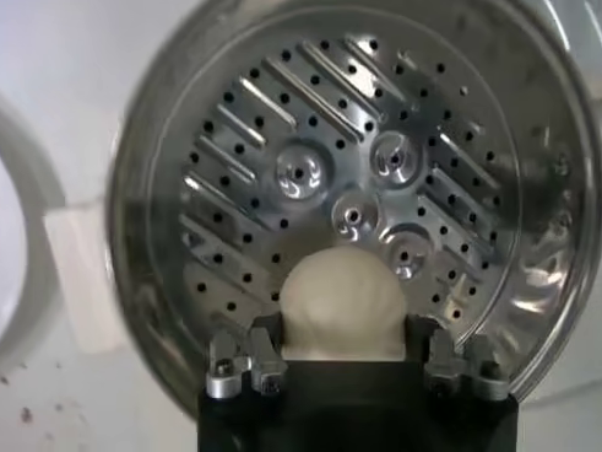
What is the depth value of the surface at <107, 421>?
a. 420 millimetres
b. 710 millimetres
a
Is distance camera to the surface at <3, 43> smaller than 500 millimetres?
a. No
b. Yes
b
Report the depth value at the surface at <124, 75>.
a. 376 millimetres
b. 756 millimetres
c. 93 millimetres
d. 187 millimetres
a
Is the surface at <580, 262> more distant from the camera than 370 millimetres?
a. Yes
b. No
b
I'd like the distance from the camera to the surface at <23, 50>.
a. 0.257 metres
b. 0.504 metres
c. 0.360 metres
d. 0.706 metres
c
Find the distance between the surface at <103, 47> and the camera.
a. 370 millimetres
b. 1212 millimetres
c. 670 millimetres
a
